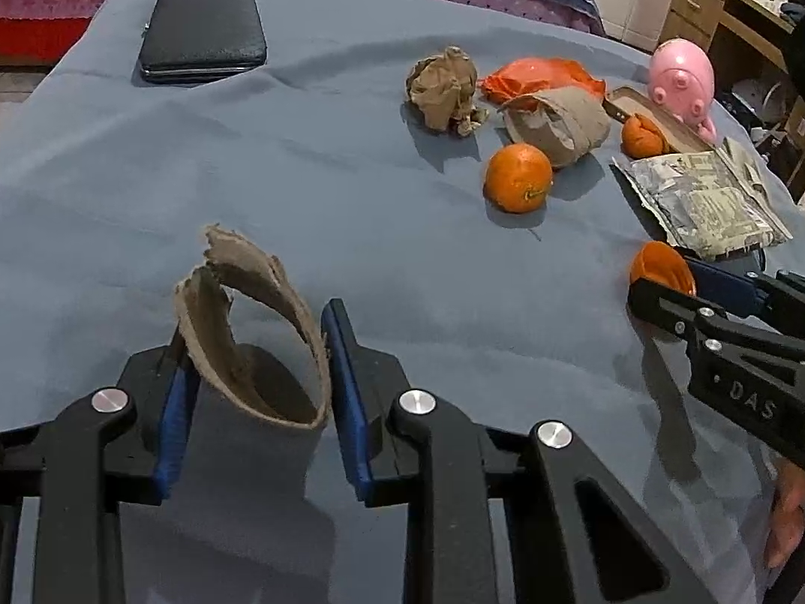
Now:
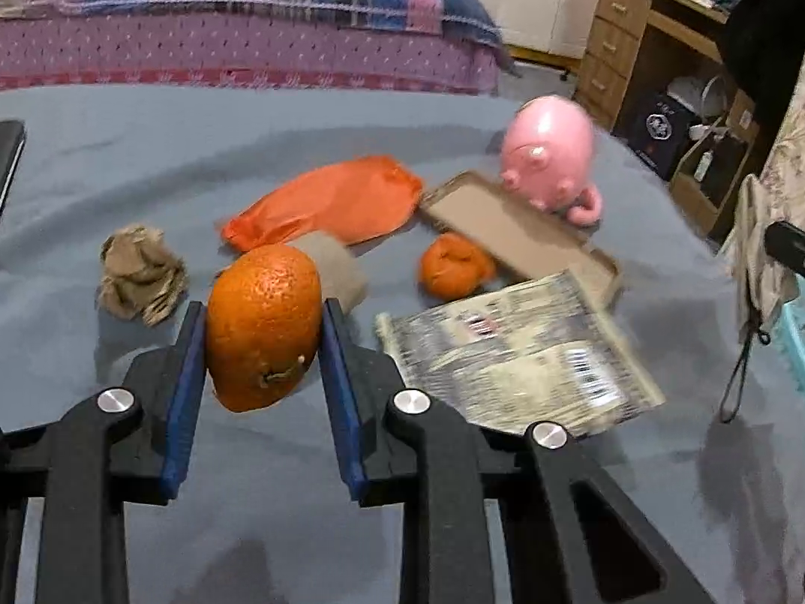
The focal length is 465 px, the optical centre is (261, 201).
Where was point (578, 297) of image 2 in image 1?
[727, 168]
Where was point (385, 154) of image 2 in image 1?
[570, 59]
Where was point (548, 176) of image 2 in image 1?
[688, 95]
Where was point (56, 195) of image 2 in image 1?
[314, 40]
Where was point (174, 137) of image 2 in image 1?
[403, 17]
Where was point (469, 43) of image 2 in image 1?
[569, 11]
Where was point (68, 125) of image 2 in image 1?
out of view
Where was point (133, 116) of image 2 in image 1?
out of view
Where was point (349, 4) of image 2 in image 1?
out of view
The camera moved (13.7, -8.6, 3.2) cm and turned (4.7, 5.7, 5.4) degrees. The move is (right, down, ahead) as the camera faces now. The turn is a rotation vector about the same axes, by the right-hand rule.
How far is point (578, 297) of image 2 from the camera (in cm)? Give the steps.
Same point in image 1: (727, 168)
Lens distortion: too large to triangulate
Estimated depth ≈ 20.0 cm
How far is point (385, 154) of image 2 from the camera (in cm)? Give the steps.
Same point in image 1: (570, 59)
Lens distortion: too large to triangulate
Estimated depth ≈ 33.8 cm
